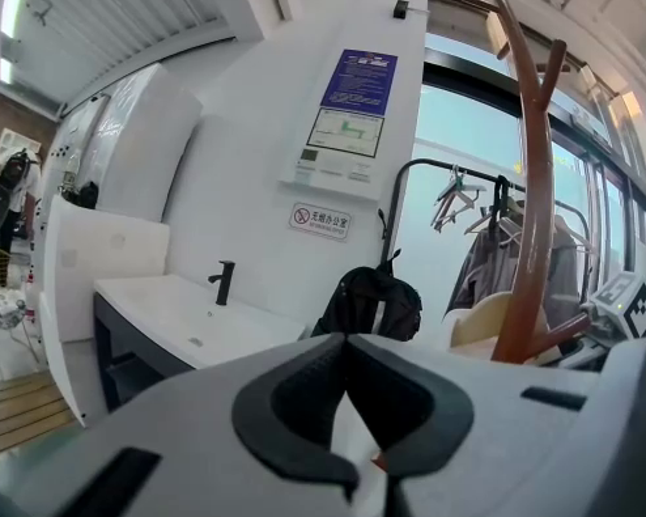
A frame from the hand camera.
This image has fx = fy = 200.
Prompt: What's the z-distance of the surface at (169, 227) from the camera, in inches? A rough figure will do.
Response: Roughly 35 in from the viewpoint.

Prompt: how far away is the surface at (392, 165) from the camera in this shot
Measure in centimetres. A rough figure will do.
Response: 70 cm, roughly.

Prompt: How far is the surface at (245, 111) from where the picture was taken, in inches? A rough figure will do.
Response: About 33 in.

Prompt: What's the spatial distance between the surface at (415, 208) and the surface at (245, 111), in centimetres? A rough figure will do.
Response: Looks like 106 cm.

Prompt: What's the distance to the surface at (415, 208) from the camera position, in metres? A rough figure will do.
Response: 0.99 m.

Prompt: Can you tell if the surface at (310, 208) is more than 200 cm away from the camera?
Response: no

